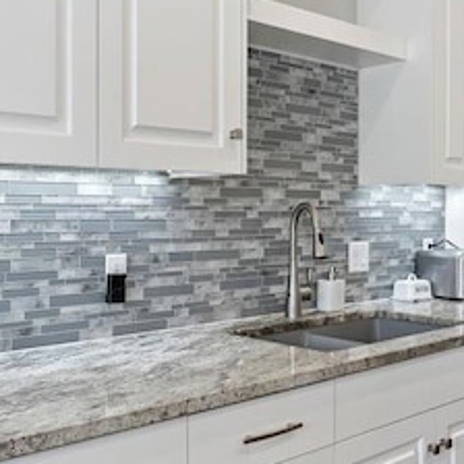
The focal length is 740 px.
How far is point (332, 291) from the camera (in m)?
2.564
